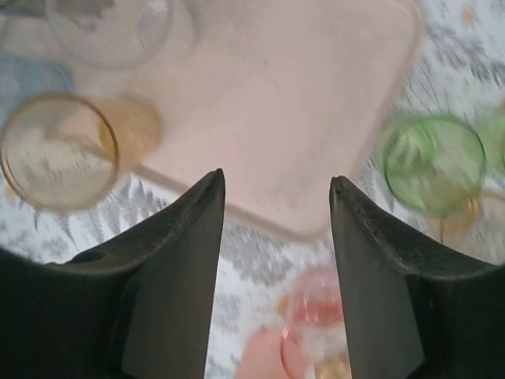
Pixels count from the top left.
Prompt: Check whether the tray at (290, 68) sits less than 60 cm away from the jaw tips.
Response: yep

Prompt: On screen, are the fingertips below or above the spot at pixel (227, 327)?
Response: above

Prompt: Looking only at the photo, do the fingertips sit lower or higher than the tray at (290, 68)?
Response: lower

